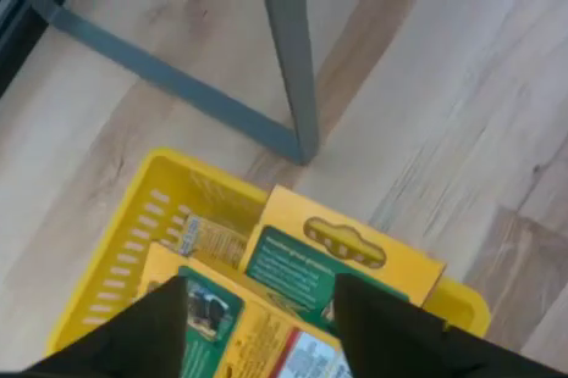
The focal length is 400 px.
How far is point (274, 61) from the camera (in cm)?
23.8
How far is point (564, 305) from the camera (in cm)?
17.7
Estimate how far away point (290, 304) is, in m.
0.163
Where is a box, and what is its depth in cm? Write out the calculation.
Location: (309, 244)
Edges: (312, 323), (360, 224)
Size in pixels = √((360 - 312)² + (323 - 224)²) = 110 px
Actual size ≈ 4.4 cm
Depth = focal length · actual size / size in pixels = 400 · 4.4 / 110 = 16.0 cm
